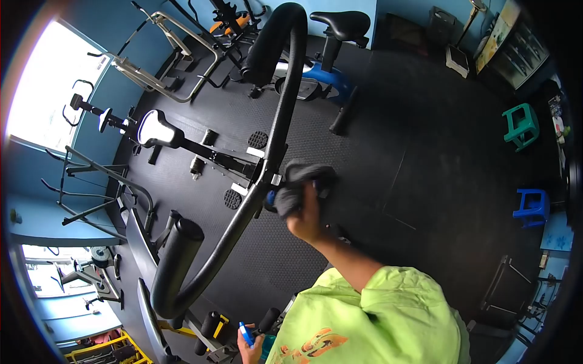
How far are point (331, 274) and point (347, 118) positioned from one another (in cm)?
112.8

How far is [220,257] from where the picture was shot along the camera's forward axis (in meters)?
0.353

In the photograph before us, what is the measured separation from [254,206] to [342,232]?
101.6 cm

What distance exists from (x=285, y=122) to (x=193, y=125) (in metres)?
1.591

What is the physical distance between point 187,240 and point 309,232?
23.0 centimetres

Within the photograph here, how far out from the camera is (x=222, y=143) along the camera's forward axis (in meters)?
1.494

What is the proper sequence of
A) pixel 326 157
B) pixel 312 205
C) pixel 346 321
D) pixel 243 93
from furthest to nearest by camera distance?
1. pixel 243 93
2. pixel 326 157
3. pixel 312 205
4. pixel 346 321

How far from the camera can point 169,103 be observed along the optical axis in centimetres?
169.1

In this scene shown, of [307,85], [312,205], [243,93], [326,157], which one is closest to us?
[312,205]

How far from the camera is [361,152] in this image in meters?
1.264

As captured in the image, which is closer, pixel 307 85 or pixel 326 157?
pixel 307 85

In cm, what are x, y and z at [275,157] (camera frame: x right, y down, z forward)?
(-3.5, -5.1, 36.3)

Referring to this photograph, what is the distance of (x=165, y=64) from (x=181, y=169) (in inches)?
67.82

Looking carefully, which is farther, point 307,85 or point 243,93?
point 243,93

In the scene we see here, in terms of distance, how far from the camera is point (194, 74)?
5.435ft

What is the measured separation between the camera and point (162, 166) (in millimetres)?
1602

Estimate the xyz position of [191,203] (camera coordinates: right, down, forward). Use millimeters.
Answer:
(-896, 172, 1488)

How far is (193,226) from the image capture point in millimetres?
165

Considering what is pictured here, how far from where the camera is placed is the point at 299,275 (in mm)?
1228

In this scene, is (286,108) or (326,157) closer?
(286,108)

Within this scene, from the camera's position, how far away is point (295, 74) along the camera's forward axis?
0.361 m

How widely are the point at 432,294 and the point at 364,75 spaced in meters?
1.587

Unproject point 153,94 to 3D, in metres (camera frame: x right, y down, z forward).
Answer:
(-1.938, -1.244, 1.839)
